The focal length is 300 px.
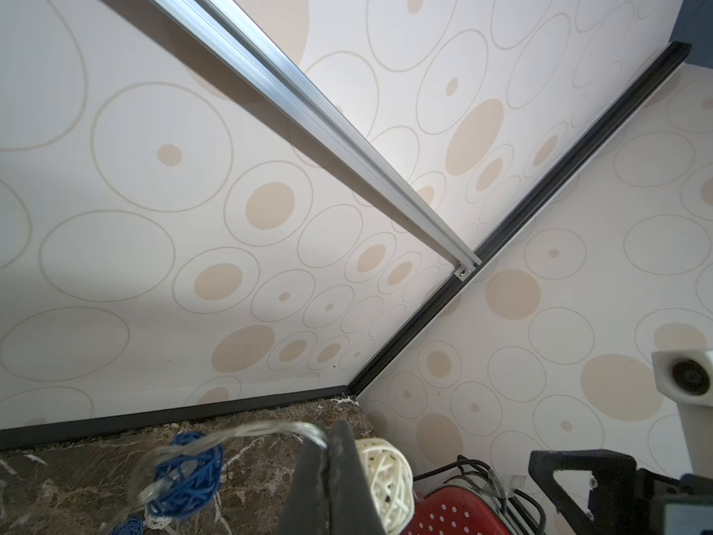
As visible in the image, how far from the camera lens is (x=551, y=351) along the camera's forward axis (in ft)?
2.116

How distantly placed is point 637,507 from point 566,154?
2.108 ft

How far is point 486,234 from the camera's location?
70.9cm

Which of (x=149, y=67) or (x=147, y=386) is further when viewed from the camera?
(x=147, y=386)

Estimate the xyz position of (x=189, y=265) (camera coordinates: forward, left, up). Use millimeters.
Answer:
(311, 185, 2)

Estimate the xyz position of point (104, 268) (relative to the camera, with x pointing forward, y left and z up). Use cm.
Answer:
(25.7, 23.7, -0.1)

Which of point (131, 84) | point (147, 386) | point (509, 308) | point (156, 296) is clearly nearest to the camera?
point (131, 84)

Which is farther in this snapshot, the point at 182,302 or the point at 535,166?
the point at 535,166

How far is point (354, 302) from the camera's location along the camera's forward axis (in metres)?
0.574

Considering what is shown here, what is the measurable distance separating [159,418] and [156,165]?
1.150 feet

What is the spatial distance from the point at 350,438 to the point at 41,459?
39.6 cm

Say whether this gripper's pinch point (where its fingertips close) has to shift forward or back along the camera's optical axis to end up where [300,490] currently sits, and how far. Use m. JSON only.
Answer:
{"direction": "back", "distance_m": 0.029}

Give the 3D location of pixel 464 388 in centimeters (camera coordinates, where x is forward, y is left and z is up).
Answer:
(71.2, -24.0, -25.8)

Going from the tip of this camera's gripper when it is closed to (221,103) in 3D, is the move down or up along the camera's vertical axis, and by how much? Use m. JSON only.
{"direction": "up", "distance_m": 0.175}

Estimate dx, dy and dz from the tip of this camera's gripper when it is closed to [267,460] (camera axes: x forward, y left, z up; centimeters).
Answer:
(36.5, 13.2, -23.5)

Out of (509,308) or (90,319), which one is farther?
(509,308)

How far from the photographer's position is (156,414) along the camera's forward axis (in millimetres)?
402

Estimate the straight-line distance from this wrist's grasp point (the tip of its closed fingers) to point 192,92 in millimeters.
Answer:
242

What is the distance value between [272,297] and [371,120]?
25.7cm

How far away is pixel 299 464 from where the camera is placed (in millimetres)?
74

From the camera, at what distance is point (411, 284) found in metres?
0.662

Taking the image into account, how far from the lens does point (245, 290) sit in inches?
15.23

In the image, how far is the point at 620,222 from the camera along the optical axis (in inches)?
24.89

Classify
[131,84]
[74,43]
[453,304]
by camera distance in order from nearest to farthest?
[74,43], [131,84], [453,304]

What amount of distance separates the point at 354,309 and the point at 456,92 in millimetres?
369

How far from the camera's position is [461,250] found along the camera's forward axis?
2.016 feet

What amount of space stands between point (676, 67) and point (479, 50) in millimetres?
551
